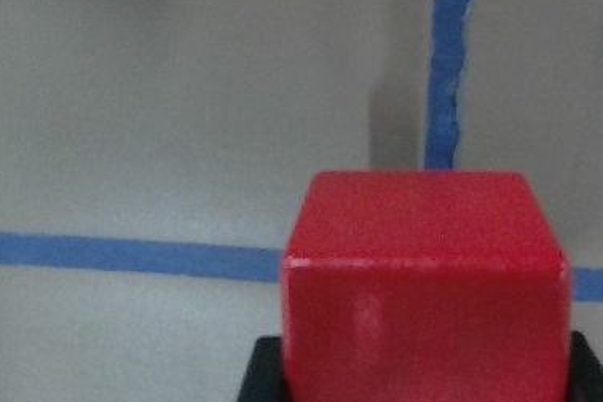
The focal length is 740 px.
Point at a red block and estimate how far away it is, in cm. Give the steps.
Position in the image: (428, 281)
Endpoints: (284, 331), (568, 331)
Size in pixels = 568 - 284 = 284 px
True size: about 5.0 cm
Distance from the camera = focal length * true size / size in pixels = 740 * 5.0 / 284 = 13.0 cm
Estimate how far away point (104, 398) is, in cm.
22.3
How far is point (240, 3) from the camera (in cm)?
19.4
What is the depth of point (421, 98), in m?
0.195
